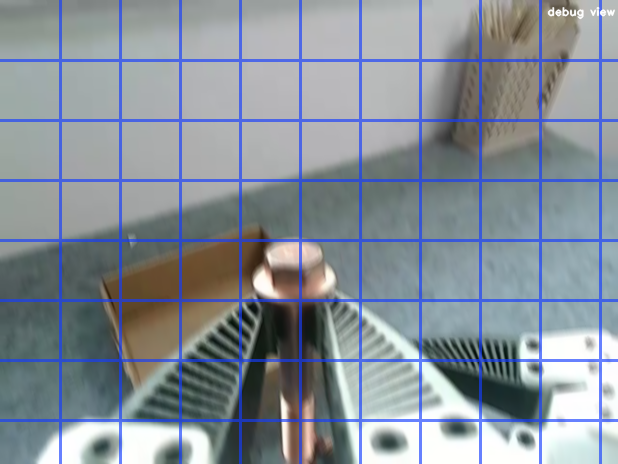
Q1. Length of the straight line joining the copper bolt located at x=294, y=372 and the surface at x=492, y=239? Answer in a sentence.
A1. As the crow flies, the copper bolt located at x=294, y=372 to the surface at x=492, y=239 is 44.6 centimeters.

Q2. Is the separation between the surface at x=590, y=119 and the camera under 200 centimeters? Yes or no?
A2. yes

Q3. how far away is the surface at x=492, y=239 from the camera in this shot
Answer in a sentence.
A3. The surface at x=492, y=239 appears at a camera distance of 50.8 centimeters.

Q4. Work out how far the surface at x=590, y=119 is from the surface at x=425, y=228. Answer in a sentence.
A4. The distance from the surface at x=590, y=119 to the surface at x=425, y=228 is 56.4 centimeters.

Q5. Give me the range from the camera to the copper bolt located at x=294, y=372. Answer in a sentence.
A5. From where the picture was taken, the copper bolt located at x=294, y=372 is about 11.9 centimeters away.

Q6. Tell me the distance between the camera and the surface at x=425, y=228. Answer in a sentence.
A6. In this image, the depth of the surface at x=425, y=228 is roughly 52.1 centimeters.

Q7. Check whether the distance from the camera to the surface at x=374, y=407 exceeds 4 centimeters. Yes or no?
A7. yes

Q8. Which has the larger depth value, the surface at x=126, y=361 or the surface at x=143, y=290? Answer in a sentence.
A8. Of the surface at x=126, y=361 and the surface at x=143, y=290, the more remote from the camera is the surface at x=143, y=290.

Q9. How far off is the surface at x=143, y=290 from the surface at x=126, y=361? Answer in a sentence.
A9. distance from the surface at x=126, y=361 to the surface at x=143, y=290 is roughly 9.4 centimeters

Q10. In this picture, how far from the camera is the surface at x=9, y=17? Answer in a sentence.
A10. Along the camera's viewing axis, the surface at x=9, y=17 is 35.7 centimeters out.

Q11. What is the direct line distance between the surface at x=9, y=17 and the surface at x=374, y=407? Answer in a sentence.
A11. The distance from the surface at x=9, y=17 to the surface at x=374, y=407 is 43.3 centimeters.

